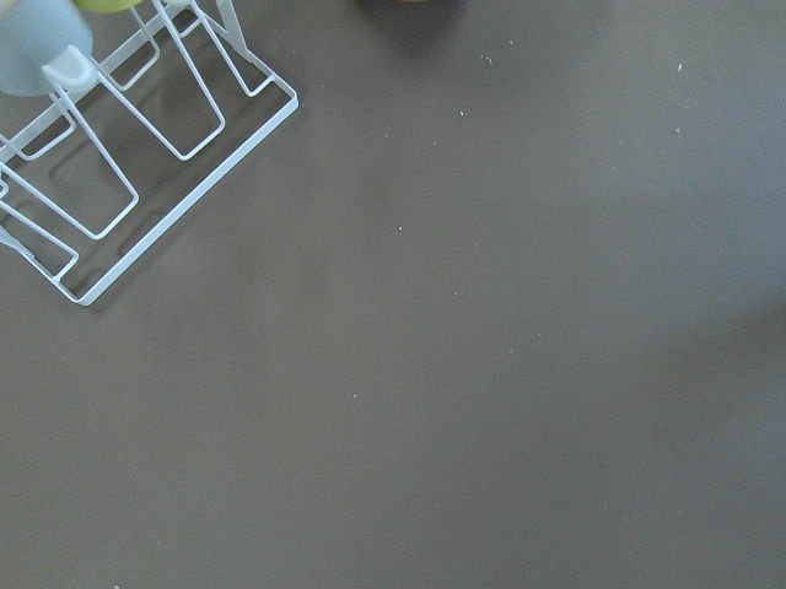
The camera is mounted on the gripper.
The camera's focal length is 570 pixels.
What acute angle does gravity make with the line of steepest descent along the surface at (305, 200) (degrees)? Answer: 90
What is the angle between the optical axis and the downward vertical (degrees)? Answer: 12
